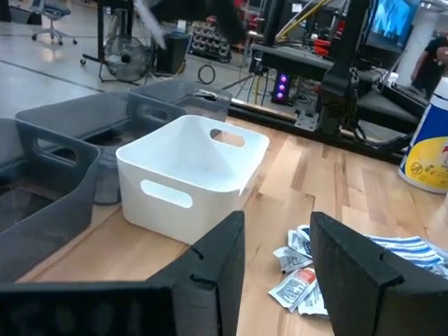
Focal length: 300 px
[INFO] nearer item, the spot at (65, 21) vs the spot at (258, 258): spot at (258, 258)
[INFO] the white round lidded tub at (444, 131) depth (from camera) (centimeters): 51
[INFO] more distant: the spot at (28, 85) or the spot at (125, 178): spot at (28, 85)
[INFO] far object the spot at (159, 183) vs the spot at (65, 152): spot at (65, 152)
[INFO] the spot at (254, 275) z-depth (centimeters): 31
